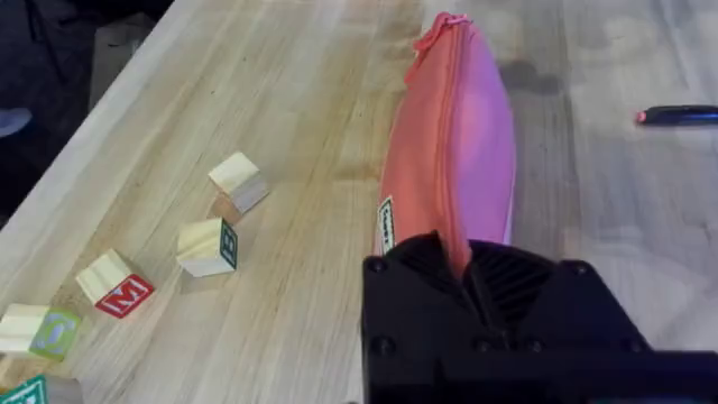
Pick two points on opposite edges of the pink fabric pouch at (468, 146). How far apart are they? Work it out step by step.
True span ≈ 7.0 cm
Opposite edges: (391, 138), (513, 152)
Span in pixels = √((513 - 391)² + (152 - 138)²) = 123 px
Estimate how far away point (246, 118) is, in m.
0.379
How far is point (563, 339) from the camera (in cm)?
11.4
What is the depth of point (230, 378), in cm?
25.4
